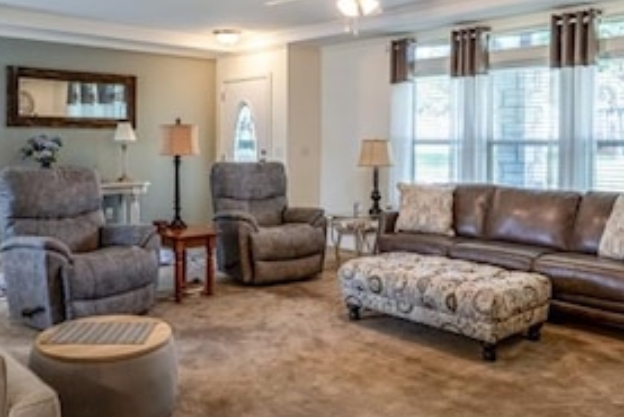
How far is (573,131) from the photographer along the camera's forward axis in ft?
17.4

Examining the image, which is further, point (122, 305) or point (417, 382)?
point (122, 305)

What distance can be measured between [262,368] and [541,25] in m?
3.86

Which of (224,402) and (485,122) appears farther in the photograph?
(485,122)

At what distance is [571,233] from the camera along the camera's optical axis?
4.86 m

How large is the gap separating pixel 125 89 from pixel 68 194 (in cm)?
262

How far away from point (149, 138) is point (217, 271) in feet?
7.57

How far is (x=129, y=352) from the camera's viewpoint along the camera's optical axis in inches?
106

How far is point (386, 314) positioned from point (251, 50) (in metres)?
4.16

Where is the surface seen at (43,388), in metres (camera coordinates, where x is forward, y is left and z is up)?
(2.07, 0.87, -0.57)

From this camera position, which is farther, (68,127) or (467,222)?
(68,127)

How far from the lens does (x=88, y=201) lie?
4.98m

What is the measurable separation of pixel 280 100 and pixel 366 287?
342 cm

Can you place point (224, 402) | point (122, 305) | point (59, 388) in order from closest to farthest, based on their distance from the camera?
point (59, 388) → point (224, 402) → point (122, 305)

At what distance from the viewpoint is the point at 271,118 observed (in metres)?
7.36

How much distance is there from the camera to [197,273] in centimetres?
595

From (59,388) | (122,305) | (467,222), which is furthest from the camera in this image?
(467,222)

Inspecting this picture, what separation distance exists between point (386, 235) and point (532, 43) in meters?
2.12

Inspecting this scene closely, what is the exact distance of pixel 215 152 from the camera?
321 inches

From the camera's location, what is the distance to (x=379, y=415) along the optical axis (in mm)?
3056

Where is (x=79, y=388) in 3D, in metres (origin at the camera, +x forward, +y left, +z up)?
(2.62, 0.95, -0.72)

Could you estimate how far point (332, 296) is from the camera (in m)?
5.22

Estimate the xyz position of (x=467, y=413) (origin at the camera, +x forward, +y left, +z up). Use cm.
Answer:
(311, -71, -94)
